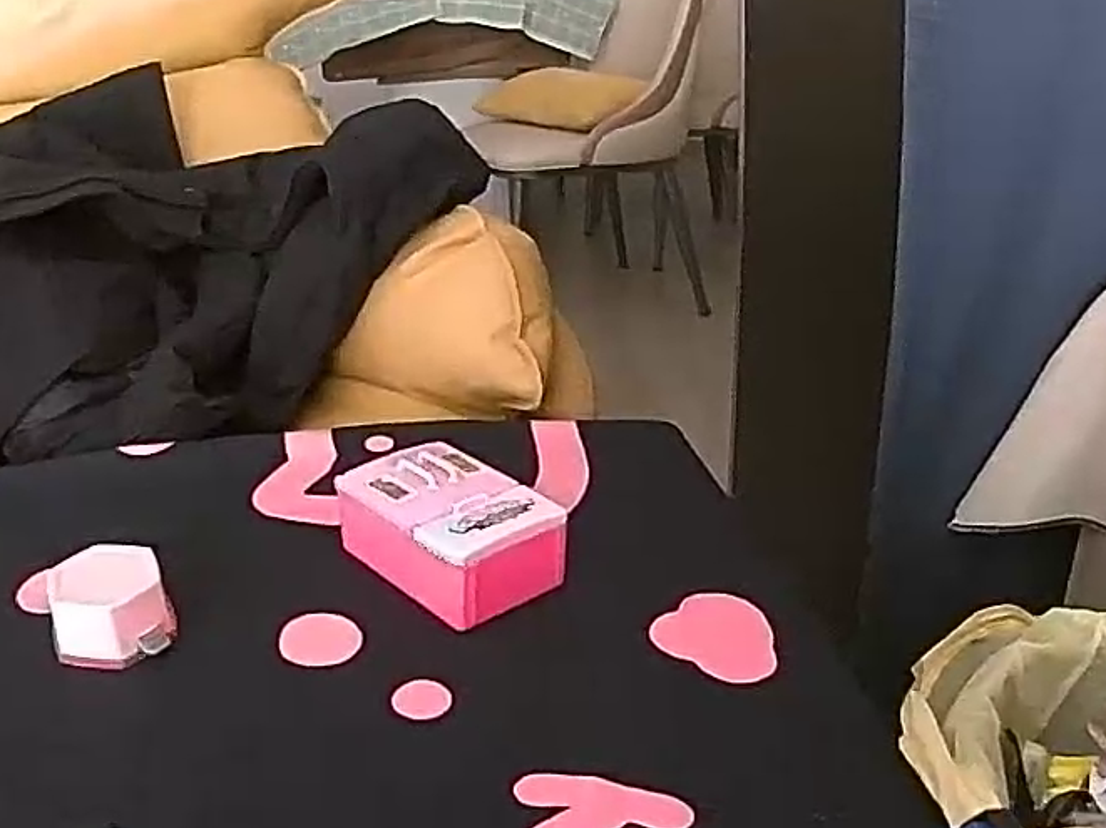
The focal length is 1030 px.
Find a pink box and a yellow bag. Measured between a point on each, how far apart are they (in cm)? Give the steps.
Pink box: pixel (445, 527), depth ~ 50.0 cm
Yellow bag: pixel (1049, 678), depth ~ 46.5 cm
Difference across the image ~ 30.9 cm
Depth difference = 50.0 - 46.5 = 3.5 cm
Total distance = sqrt(difference across the image**2 + depth difference**2) = sqrt(30.9**2 + 3.5**2) = 31.1 cm
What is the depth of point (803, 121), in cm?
76.6
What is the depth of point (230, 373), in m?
0.78
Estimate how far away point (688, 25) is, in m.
2.09
